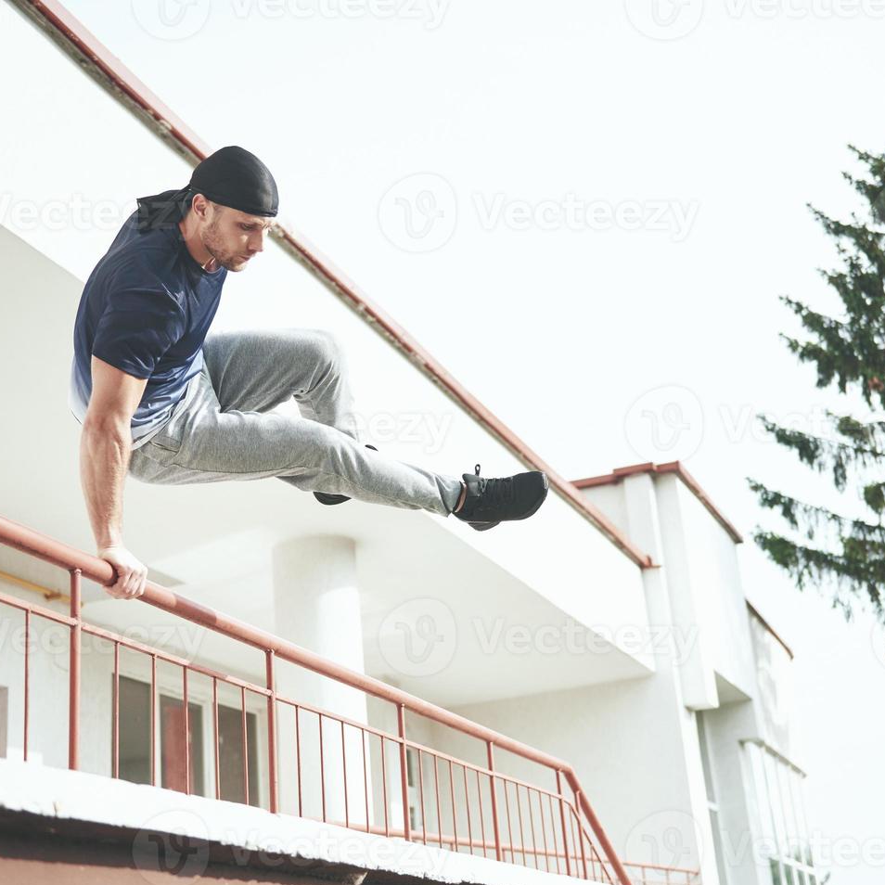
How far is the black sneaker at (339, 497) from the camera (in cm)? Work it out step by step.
Edge pixels: (317, 502), (377, 448)
True size across the view ≈ 27.2 cm
Size in pixels = sqrt((377 - 317)^2 + (502 - 448)^2) = 81 px
Focal length ≈ 1260 px
Distance from the camera = focal length * true size / size in pixels = 1260 * 27.2 / 81 = 423.1 cm
